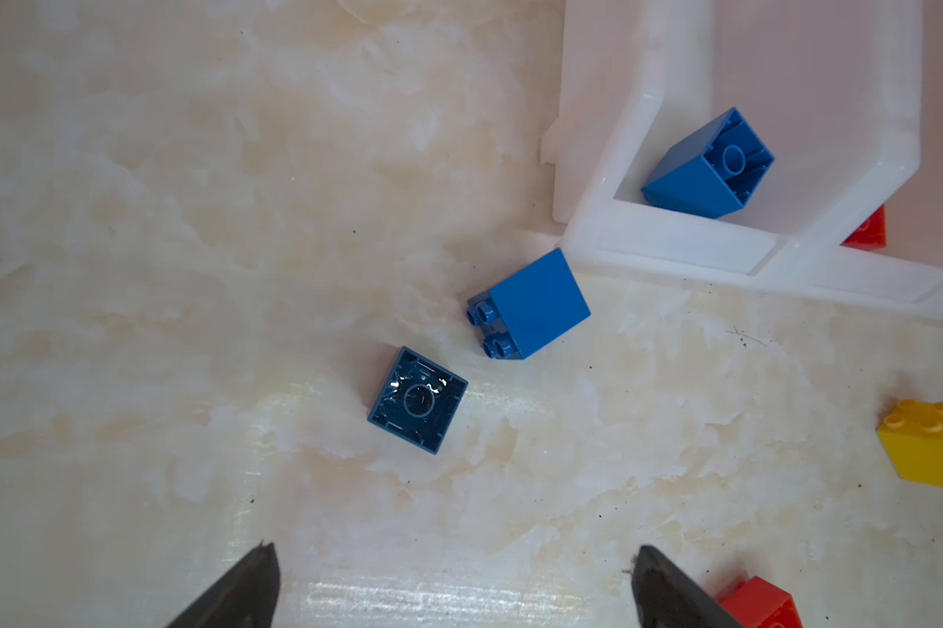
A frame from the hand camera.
Q1. hand left of the blue lego at pixel x=422, y=391?
a: No
b: Yes
A1. a

Q2. Tell me: left or right, which way does the blue plastic brick at pixel x=534, y=306 have to move in this photo to be in line with the gripper?
a: right
b: left
A2. b

